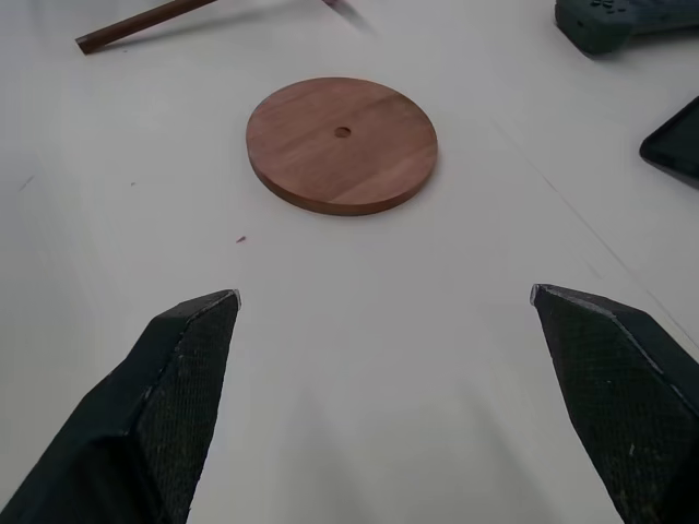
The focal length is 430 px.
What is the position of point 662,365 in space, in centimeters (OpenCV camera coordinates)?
(4.7, 1.5, 6.3)

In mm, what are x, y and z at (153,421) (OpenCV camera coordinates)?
(-27, 23, 61)

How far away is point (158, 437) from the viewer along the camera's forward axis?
0.062m

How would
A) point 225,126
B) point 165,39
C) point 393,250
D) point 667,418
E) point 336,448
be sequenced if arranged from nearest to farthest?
point 667,418 → point 336,448 → point 393,250 → point 225,126 → point 165,39

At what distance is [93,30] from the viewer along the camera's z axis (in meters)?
0.366

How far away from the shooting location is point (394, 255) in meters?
0.256

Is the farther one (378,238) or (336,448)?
(378,238)

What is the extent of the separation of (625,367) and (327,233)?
0.670ft

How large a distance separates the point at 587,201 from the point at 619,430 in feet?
0.860

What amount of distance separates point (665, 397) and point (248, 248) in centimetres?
21.8

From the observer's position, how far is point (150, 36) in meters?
0.366

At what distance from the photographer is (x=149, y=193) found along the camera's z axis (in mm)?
269

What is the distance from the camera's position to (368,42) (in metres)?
0.385

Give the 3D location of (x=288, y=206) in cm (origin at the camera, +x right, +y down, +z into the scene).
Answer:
(-3.5, -3.4, 27.2)

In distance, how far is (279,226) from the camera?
263 millimetres

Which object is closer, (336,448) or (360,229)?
(336,448)

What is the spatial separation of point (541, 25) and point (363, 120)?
26.1 cm

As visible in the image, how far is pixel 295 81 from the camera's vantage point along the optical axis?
1.129ft

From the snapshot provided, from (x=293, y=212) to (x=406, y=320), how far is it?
0.325ft

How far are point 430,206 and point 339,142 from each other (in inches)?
3.01

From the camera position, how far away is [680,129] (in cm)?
33.7

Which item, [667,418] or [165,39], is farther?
[165,39]

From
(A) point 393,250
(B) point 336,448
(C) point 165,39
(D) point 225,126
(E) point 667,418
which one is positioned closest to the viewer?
(E) point 667,418
